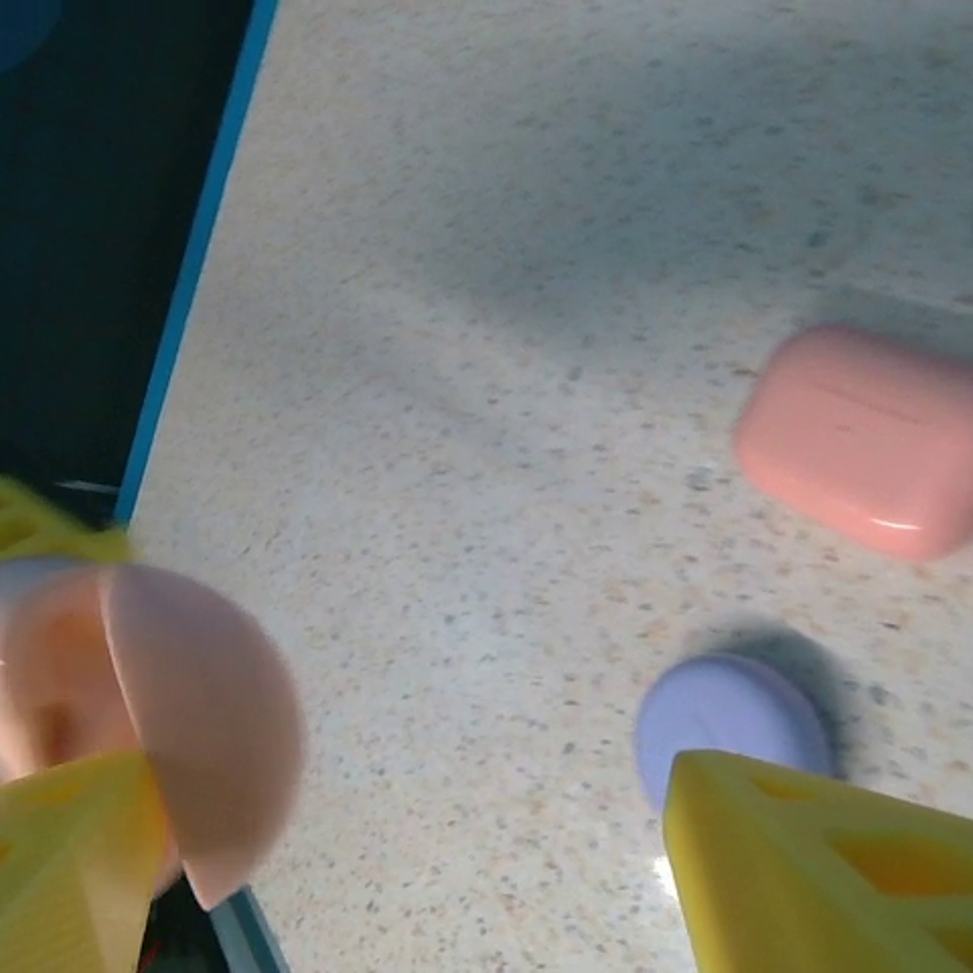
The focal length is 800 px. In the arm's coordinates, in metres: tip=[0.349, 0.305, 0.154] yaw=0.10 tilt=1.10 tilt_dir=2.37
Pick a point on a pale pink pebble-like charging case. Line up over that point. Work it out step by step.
Pale pink pebble-like charging case: at (47, 659)
Spot straight below the gripper: (907, 757)
Gap right in the image ~ -0.022 m
Gap up in the image ~ 0.014 m
Image right, in the arm's axes = (cos(yaw), sin(yaw)) = (cos(0.10), sin(0.10)) = (0.995, 0.100)
Image up, in the arm's axes = (-sin(yaw), cos(yaw)) = (-0.100, 0.995)
Move = gap right * image right + gap up * image up = -0.022 * (0.995, 0.100) + 0.014 * (-0.100, 0.995) = (-0.023, 0.012) m
Goal = tip + move = (0.349, 0.305) + (-0.023, 0.012) = (0.326, 0.317) m
Length of the move = sqrt((-0.023)**2 + 0.012**2) = 0.026 m
Lined up before moving (within 0.02 m)? 0.026 >= 0.02, so no
